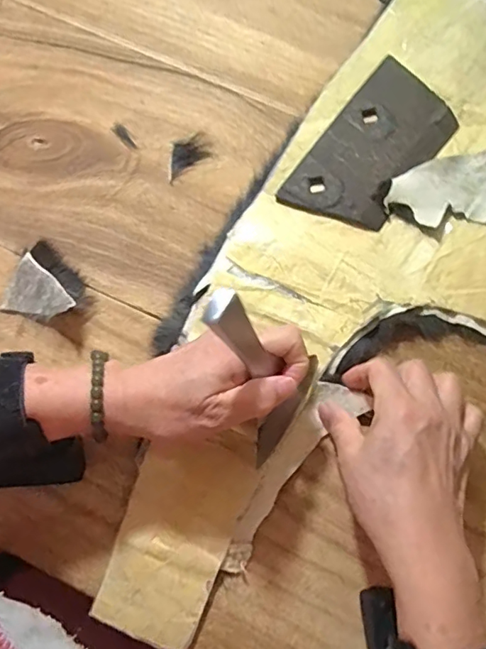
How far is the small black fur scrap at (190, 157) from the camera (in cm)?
45.2
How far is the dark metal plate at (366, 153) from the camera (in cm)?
44.9
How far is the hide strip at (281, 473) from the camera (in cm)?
38.0
